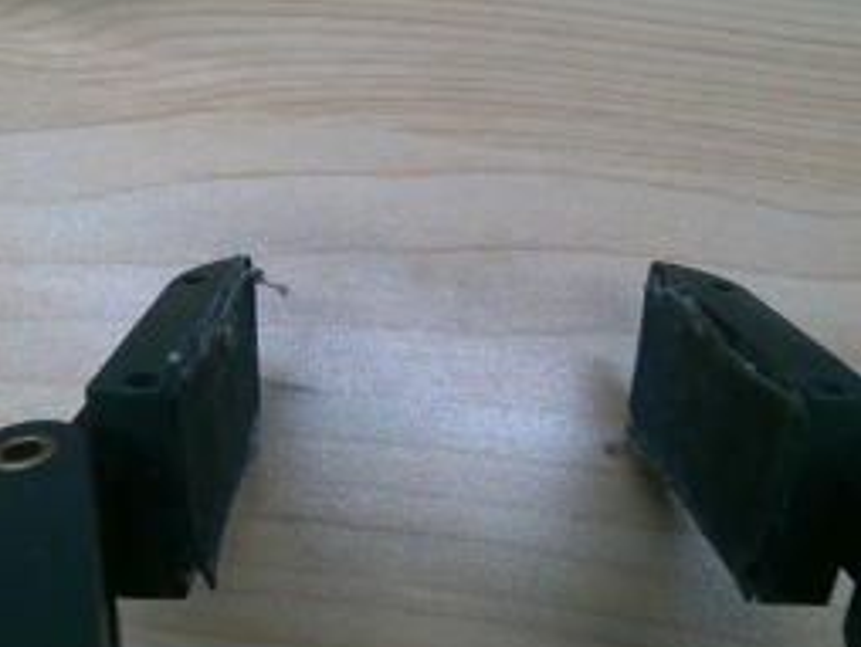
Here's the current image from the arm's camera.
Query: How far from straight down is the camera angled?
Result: 27 deg
